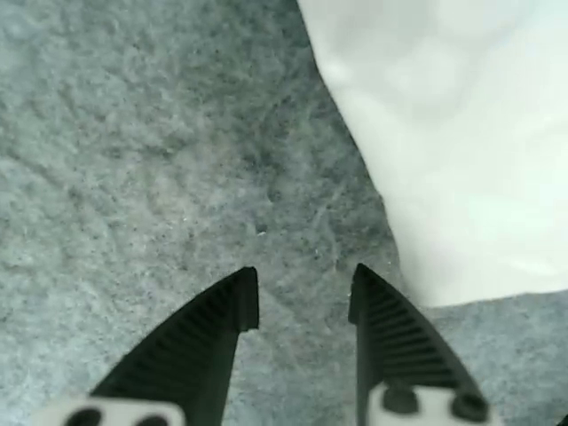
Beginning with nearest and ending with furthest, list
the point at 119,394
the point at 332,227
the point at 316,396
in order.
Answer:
the point at 119,394 → the point at 332,227 → the point at 316,396

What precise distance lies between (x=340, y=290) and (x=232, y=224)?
5.7cm

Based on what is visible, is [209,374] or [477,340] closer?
[209,374]

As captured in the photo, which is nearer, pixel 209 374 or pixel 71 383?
pixel 209 374

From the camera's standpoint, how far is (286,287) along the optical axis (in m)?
0.174

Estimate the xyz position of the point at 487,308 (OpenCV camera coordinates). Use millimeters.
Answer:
(86, 40, 164)

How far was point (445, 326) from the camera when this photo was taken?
0.575 ft

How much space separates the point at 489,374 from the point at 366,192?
0.435ft

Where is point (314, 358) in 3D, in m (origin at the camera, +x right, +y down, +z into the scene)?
(0.020, 0.075, 0.206)

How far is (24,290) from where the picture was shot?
184 mm

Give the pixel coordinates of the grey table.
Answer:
(134, 132)

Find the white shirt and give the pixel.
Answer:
(462, 132)

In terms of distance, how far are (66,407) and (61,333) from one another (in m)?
0.154

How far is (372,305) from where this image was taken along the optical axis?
0.111 meters

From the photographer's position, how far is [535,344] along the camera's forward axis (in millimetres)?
183

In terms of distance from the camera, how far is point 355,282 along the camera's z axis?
12.6 cm

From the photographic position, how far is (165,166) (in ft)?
0.457

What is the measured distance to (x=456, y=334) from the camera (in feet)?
0.587
